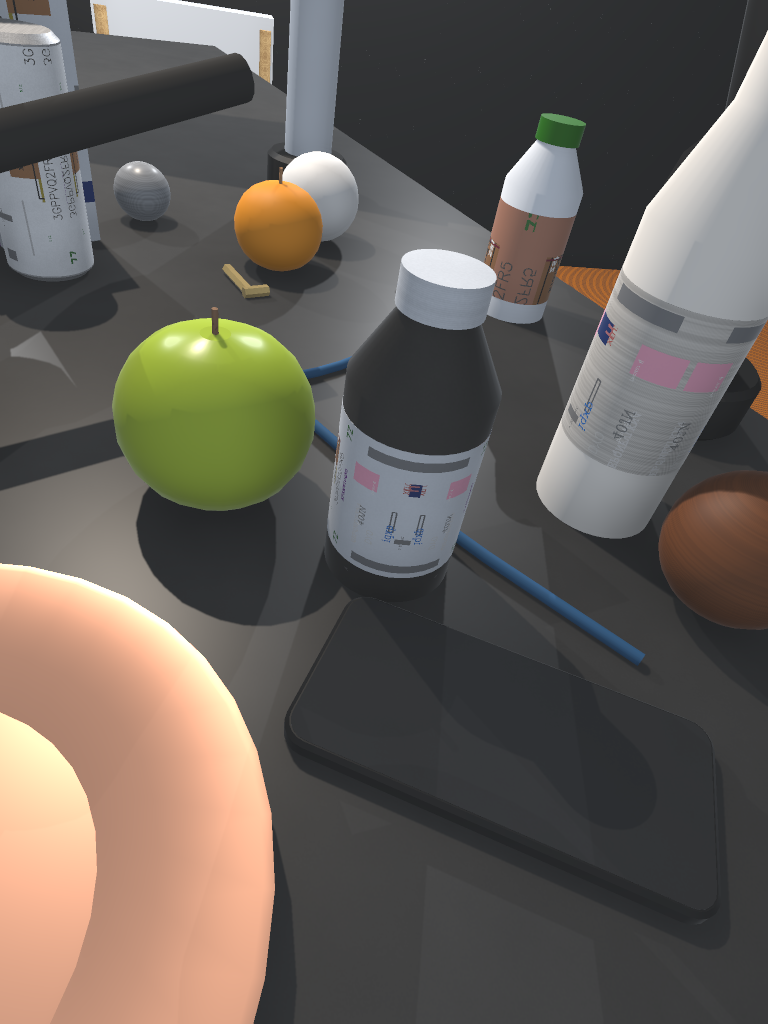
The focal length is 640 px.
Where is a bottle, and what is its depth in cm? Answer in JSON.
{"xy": [535, 221], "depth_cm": 43.4}
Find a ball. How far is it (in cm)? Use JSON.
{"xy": [326, 189], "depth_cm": 49.7}
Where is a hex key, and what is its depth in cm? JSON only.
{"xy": [244, 285], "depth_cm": 44.5}
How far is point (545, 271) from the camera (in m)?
0.46
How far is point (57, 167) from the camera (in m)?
0.38
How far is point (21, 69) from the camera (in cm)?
34.3
